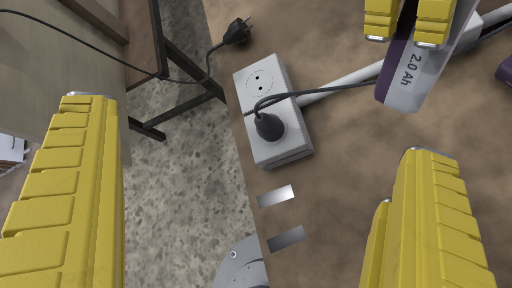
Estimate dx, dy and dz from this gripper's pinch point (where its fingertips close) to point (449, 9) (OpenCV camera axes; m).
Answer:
(0.098, -0.076, 0.015)

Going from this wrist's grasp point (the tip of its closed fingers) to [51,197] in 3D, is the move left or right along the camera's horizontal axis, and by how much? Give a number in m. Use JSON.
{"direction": "left", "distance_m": 0.051}

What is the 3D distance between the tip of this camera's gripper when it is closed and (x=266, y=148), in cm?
28.7

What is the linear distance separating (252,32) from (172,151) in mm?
1243

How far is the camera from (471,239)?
89mm

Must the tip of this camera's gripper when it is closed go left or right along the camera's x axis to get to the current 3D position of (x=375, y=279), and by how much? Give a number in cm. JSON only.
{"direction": "right", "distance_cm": 4.1}

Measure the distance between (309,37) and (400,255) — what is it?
469mm

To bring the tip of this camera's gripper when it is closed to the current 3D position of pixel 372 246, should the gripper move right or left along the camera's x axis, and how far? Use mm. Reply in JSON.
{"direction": "right", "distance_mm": 45}

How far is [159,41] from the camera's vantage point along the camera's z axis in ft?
3.50

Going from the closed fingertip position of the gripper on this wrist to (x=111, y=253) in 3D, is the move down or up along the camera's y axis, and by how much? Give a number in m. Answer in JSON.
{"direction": "down", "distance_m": 0.016}

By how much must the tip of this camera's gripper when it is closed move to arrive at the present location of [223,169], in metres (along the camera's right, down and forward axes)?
(-0.158, 0.116, 1.385)

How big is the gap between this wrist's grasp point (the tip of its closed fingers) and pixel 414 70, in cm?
13.8

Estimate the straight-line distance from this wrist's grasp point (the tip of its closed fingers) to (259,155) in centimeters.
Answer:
28.8

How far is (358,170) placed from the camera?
1.360ft

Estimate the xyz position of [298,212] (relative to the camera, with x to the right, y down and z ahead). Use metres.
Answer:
(0.058, 0.093, 0.431)

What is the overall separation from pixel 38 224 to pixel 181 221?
1.55 m

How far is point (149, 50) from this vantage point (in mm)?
1031

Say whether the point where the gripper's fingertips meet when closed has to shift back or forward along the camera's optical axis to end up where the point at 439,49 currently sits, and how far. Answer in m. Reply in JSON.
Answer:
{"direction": "forward", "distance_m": 0.032}

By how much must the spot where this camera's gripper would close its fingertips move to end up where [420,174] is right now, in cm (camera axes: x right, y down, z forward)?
(6.0, 0.4, -3.0)

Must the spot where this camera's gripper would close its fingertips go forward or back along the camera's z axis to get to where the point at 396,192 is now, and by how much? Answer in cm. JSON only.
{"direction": "back", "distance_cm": 2.8}
